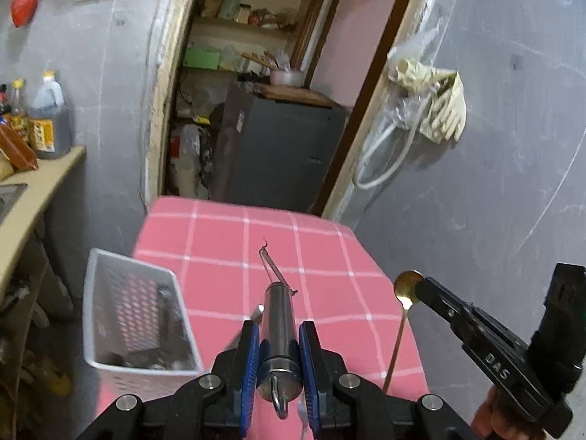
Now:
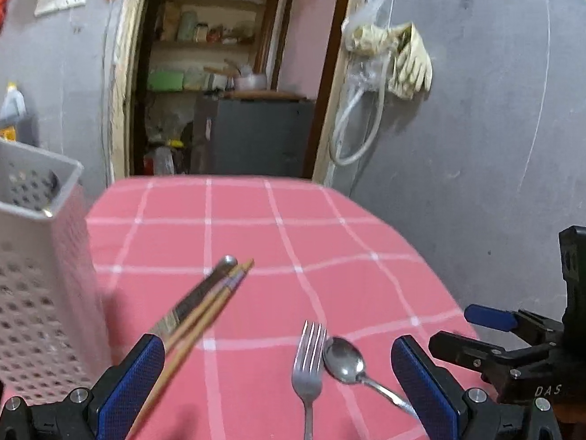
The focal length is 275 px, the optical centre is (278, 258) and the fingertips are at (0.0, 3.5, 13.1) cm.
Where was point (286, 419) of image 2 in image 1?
[291, 432]
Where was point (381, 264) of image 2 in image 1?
[372, 325]
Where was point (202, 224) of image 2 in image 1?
[241, 268]
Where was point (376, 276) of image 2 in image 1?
[366, 335]
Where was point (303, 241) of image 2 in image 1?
[318, 293]
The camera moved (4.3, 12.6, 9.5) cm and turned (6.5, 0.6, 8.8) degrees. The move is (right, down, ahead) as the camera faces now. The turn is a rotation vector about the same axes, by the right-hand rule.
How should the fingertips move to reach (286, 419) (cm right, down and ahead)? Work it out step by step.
Match in image 1: (291, 432)
Lens distortion: too large to triangulate
Estimated depth ≈ 16.4 cm
Right of the camera ≈ 0.5 cm
Down from the camera ≈ 11.0 cm
From the fingertips = (right, down, depth) - fingertips = (0.5, 11.0, 16.4) - (0.0, 3.5, 13.1) = (0.5, 7.5, 3.3) cm
Between the fingers? no
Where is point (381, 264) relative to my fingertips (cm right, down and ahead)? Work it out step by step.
Match in image 1: (372, 325)
Lens distortion: small
With the camera's turn undone = (372, 325) rotated by (-6.5, -0.6, -8.8) degrees = (384, 343)
Shift in y = 343 - 264 = 79 px
Pixels from centre = 343 - 258 = 85 px
Depth = (focal length * move down - pixels from centre * move ahead) / shift = (275 * 12.6 - 85 * 9.5) / 79 = (3465 - 807.5) / 79 = 2657.5 / 79 = 33.6 cm
Right of the camera ≈ 13.2 cm
Down from the camera ≈ 0.8 cm
From the fingertips = (right, down, depth) - fingertips = (13.2, 0.8, 33.6) - (0.0, 3.5, 13.1) = (13.2, -2.7, 20.5) cm
Between the fingers? no
